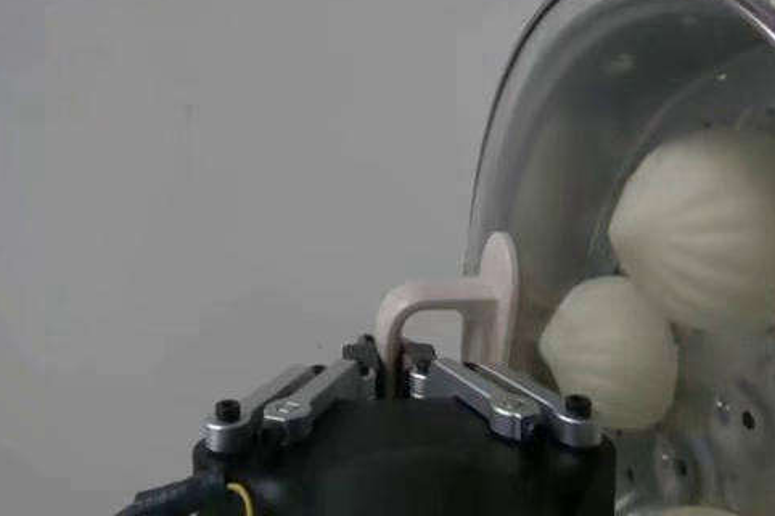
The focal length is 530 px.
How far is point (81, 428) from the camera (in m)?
0.54
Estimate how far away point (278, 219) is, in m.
0.52
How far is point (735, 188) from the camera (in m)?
0.18
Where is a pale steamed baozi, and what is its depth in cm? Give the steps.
Position in the image: (719, 219)
Endpoints: (719, 129), (719, 328)
Apparent size = 328 - 129 = 199 px
Real size ≈ 7.3 cm
Depth = focal length × real size / apparent size = 530 × 7.3 / 199 = 19.4 cm
